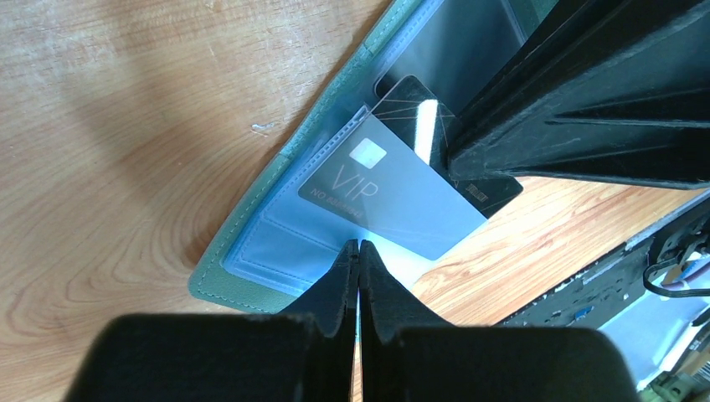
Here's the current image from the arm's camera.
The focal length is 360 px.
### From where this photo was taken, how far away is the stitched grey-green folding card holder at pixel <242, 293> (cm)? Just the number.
14

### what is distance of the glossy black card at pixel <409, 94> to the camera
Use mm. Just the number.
119

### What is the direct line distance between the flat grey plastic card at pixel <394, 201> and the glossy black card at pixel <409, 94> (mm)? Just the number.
40

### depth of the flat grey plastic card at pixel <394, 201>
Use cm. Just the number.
14

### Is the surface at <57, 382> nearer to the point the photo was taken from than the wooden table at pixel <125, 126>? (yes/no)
no

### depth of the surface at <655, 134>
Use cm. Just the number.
11

